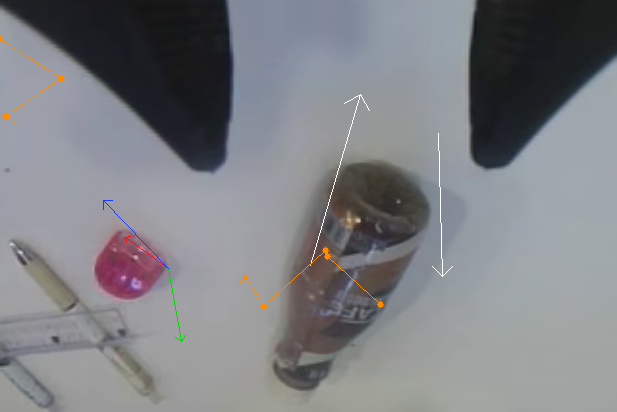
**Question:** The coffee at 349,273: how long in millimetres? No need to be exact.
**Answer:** It's about 151 mm long.

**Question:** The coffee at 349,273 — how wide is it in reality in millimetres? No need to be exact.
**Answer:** Somewhere near 57 mm.

